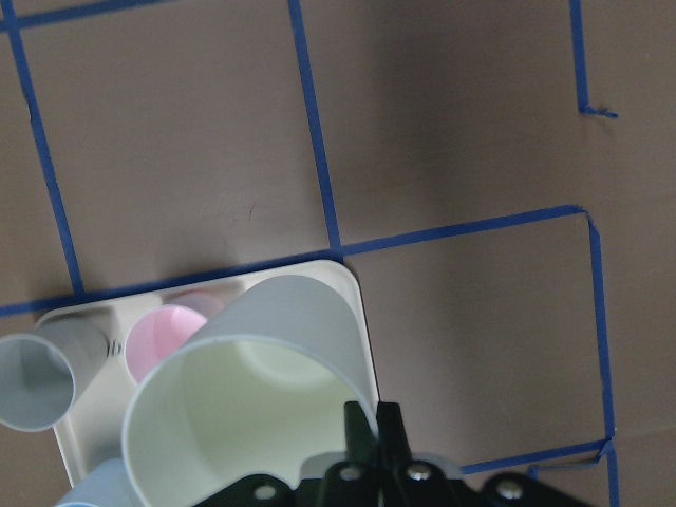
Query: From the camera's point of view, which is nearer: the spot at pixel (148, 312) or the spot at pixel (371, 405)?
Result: the spot at pixel (371, 405)
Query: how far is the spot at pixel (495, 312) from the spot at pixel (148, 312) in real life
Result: 32.1 centimetres
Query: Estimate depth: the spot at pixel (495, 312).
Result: 47.2 centimetres
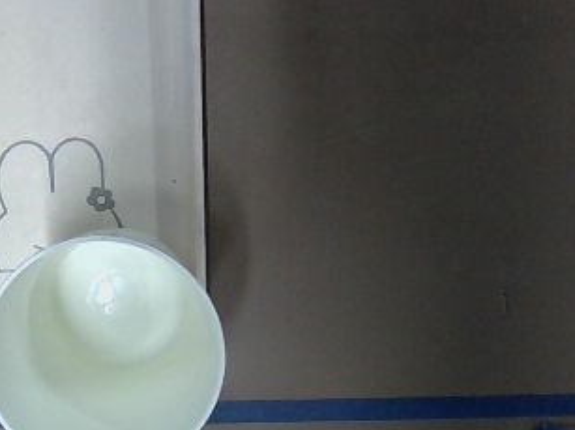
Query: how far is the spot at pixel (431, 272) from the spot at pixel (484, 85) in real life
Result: 7.5 centimetres
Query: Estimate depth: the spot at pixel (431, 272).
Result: 35.5 centimetres
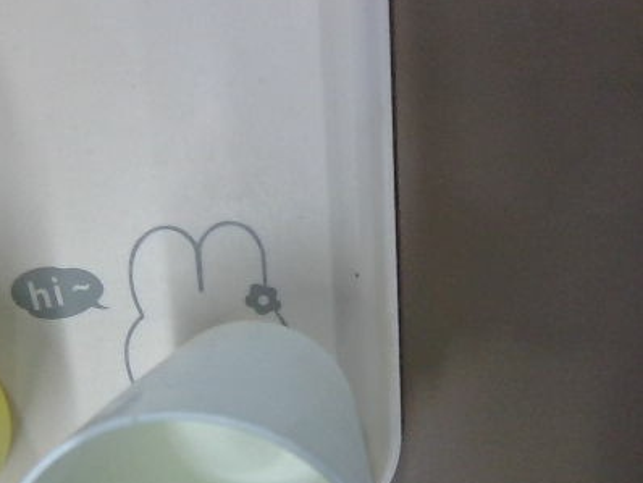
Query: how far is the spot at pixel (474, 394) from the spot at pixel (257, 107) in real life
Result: 11.4 centimetres
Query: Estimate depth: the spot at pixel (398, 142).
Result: 23.1 centimetres
